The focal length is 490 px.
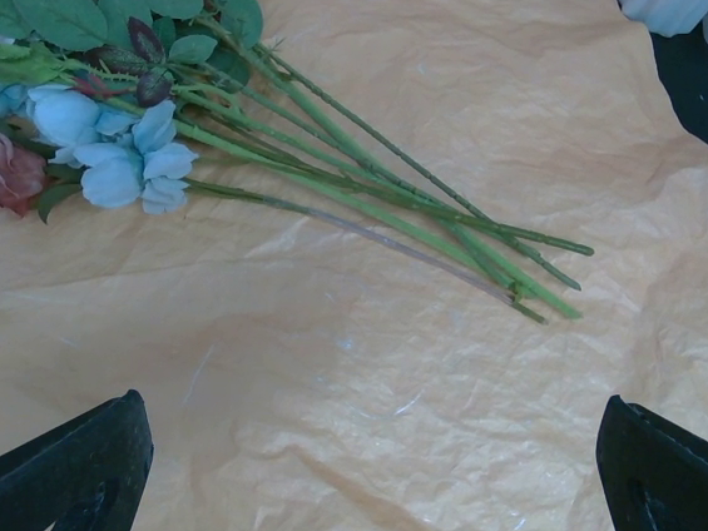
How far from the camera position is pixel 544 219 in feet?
1.17

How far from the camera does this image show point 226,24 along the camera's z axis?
0.35m

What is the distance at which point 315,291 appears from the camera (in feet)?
1.06

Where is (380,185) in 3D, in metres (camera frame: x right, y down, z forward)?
(0.018, -0.055, 0.338)

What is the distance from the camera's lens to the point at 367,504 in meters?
0.28

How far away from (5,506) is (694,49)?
1.902ft

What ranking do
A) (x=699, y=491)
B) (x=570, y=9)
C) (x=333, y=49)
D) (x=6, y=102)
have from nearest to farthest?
(x=699, y=491) → (x=6, y=102) → (x=333, y=49) → (x=570, y=9)

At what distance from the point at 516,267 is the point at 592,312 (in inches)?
2.37

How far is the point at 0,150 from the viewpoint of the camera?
30.0 centimetres

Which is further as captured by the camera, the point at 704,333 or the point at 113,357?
the point at 704,333

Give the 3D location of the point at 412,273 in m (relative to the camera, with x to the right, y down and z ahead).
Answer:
(0.040, 0.005, 0.334)

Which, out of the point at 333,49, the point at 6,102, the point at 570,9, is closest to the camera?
the point at 6,102

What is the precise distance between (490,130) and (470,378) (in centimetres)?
19.8

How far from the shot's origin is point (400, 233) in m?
0.34

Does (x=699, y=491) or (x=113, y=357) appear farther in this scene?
(x=113, y=357)

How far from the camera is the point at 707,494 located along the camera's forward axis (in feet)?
0.21

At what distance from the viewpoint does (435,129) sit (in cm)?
38.3

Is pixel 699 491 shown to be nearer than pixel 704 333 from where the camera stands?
Yes

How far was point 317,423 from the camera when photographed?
0.952 feet

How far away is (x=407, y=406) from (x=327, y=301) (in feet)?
0.27

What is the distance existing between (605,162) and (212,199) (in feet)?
0.99

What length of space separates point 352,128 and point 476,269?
14.5 cm

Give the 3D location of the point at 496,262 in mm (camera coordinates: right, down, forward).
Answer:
(98, -2, 333)
